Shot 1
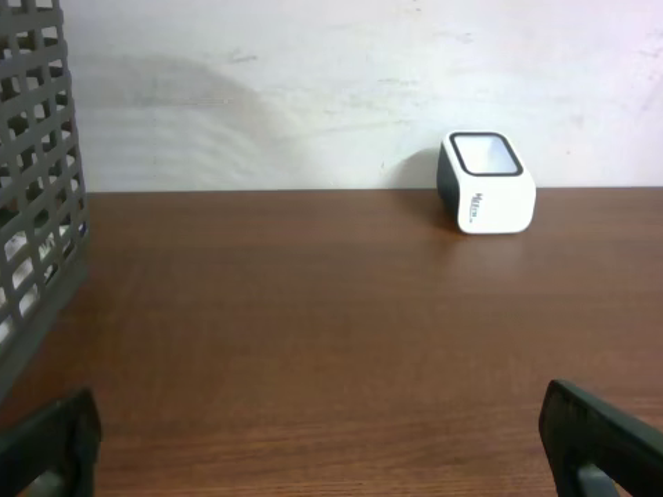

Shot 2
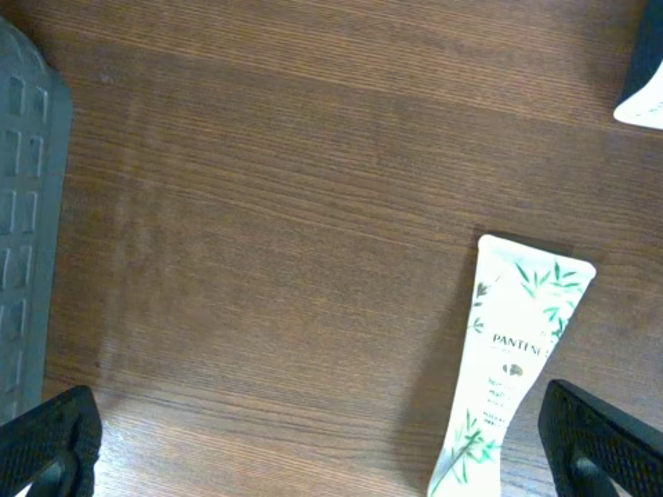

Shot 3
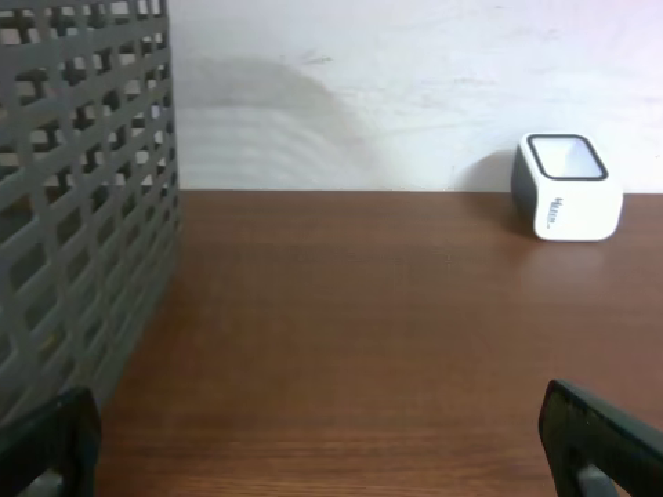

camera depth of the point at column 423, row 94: 22.2 in
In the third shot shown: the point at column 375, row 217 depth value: 21.9 in
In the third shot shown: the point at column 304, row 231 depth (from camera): 20.7 in
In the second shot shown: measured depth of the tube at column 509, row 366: 11.5 in
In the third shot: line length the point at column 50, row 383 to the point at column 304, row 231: 13.4 in
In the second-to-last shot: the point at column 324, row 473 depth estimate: 13.4 in
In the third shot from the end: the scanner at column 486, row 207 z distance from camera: 20.1 in
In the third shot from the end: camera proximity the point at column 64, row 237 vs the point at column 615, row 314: the point at column 64, row 237
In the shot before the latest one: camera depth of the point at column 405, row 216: 12.9 in
